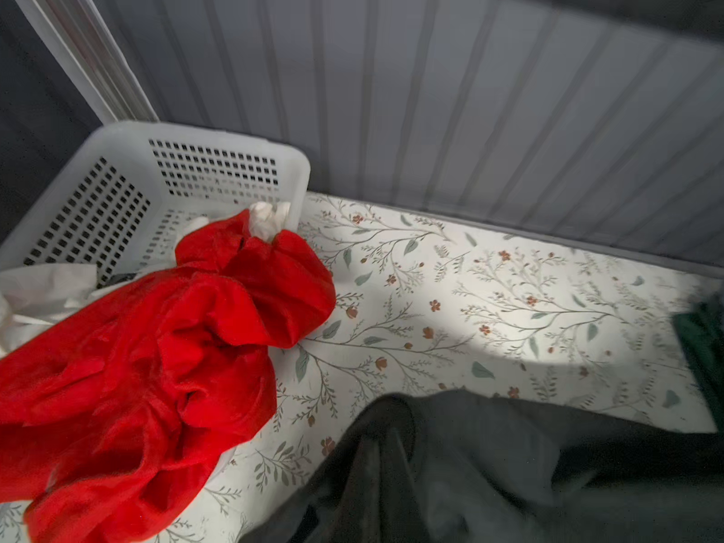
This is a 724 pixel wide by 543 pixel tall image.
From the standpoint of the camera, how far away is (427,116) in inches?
15.05

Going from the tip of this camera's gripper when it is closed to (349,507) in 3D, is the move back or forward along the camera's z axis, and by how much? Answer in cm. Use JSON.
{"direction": "back", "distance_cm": 2.9}

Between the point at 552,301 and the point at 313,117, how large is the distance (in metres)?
0.420

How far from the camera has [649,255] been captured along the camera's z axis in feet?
1.645

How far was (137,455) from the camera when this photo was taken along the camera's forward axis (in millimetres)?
219

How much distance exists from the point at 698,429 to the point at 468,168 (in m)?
0.433

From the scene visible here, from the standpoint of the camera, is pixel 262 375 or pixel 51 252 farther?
pixel 51 252

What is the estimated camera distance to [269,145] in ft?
1.289

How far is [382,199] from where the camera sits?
1.714ft

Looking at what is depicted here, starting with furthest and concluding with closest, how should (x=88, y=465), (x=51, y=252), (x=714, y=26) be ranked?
(x=51, y=252)
(x=714, y=26)
(x=88, y=465)

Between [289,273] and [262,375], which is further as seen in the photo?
[289,273]

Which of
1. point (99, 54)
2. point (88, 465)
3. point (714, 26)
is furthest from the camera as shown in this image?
point (99, 54)

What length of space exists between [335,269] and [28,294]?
1.029 ft

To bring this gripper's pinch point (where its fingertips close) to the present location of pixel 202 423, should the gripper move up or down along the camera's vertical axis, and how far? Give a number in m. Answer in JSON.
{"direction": "down", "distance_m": 0.048}

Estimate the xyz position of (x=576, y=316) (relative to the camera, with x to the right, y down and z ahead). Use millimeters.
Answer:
(314, 62, 429)

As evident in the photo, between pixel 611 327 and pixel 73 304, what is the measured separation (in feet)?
2.199

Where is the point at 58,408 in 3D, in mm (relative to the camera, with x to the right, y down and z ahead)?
(-249, 105, 264)

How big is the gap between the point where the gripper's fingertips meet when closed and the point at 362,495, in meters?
0.027

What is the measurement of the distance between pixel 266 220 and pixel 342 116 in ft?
0.543

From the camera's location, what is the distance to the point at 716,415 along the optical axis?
36.9 cm

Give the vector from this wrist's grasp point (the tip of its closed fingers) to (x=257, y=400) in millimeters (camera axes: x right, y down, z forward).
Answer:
(-83, 41, 143)

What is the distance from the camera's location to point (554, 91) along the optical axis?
32.9 cm

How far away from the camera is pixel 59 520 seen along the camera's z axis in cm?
20.7

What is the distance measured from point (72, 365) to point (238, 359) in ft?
0.538

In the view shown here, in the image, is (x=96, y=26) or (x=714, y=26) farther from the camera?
(x=96, y=26)

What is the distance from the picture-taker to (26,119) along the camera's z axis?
1.113ft

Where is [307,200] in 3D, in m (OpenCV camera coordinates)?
(-0.086, -0.107, 0.494)
